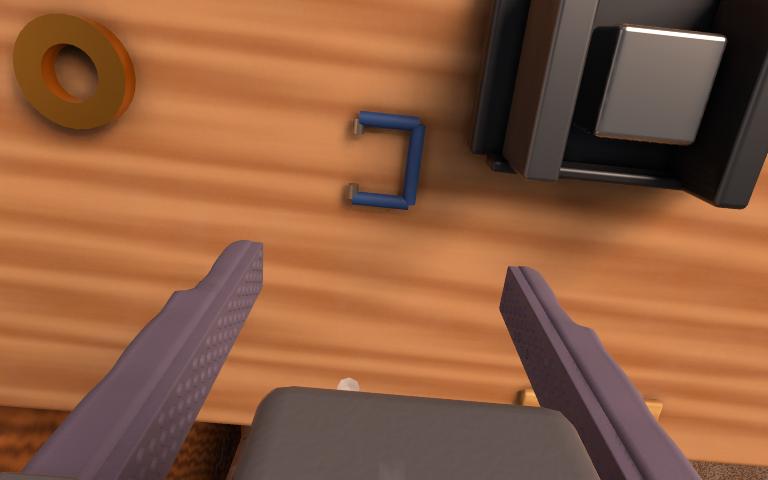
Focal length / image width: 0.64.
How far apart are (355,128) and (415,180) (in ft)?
0.178

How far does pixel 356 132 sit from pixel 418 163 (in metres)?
0.047

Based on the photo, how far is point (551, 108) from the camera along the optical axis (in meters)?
0.259

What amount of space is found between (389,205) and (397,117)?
6.1 centimetres

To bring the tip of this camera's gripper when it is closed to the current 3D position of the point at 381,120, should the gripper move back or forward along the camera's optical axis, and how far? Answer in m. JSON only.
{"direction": "forward", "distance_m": 0.162}

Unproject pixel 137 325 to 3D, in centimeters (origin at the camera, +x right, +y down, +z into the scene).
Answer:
(-19.8, 6.9, 40.0)

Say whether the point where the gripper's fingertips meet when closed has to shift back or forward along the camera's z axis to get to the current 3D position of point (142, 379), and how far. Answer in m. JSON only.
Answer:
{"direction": "back", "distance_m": 0.074}

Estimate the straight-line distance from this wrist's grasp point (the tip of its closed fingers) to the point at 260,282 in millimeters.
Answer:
41

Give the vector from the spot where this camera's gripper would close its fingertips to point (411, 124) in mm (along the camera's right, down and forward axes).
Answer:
(18, -89, 163)

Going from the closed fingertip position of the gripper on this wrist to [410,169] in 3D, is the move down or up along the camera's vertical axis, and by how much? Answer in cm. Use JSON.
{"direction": "up", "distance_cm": 6.1}

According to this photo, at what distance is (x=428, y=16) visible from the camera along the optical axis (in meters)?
0.316

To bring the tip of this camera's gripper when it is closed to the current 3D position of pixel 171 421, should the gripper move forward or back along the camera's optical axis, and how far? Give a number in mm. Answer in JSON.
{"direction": "back", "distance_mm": 73}

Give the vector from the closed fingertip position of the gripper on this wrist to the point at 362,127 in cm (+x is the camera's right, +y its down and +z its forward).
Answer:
(-1.4, -8.8, 16.6)

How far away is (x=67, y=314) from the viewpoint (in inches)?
15.62

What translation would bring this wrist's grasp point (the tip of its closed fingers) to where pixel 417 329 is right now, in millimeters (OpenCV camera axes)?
(27, 60, 233)

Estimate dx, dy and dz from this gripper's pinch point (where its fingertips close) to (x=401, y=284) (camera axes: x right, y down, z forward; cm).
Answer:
(1.4, 2.2, 21.8)

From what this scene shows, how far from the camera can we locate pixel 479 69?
322 millimetres

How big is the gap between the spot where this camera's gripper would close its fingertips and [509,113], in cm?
19.2

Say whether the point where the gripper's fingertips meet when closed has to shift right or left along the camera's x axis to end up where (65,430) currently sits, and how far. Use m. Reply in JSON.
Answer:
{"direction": "left", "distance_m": 0.052}

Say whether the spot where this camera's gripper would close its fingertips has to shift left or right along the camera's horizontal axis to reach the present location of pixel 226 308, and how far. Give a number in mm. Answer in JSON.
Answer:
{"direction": "left", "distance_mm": 40}
